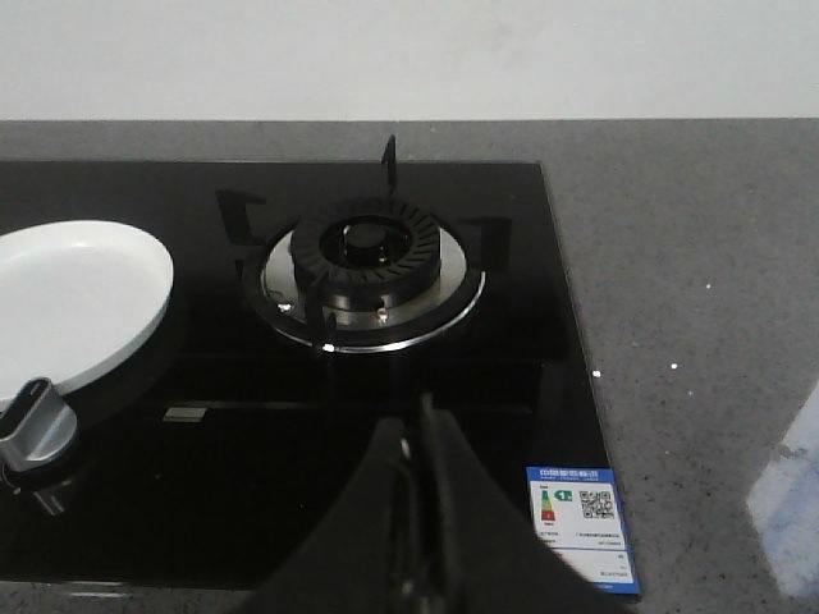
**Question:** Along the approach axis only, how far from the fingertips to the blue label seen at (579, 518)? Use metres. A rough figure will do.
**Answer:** 0.16

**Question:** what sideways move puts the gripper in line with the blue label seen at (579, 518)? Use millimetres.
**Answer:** right 84

